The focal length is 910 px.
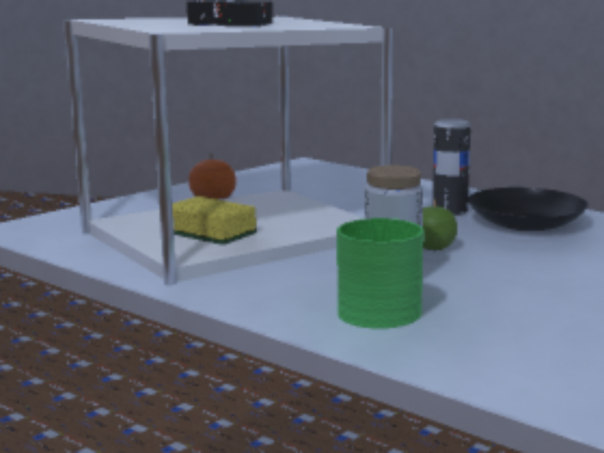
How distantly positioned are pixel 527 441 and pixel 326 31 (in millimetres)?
568

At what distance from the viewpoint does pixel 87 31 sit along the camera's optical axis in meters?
1.128

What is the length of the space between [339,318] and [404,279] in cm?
8.4

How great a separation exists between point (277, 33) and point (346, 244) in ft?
0.949

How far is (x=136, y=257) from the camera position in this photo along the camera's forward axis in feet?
3.663

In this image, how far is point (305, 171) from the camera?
1593 millimetres

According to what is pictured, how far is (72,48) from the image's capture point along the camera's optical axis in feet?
3.852

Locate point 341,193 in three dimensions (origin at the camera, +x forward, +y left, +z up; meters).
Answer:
(1.441, -0.063, 0.053)

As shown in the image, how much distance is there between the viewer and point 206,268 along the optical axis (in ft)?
3.497

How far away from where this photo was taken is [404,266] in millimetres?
887

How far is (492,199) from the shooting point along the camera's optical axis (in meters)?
1.310

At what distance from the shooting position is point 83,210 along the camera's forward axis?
123.0 centimetres

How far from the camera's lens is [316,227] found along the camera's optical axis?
3.912 ft

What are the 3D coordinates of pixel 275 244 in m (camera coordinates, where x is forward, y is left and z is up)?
(1.122, 0.031, -0.022)

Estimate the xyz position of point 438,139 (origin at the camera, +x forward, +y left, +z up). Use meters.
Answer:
(1.276, -0.193, 0.124)
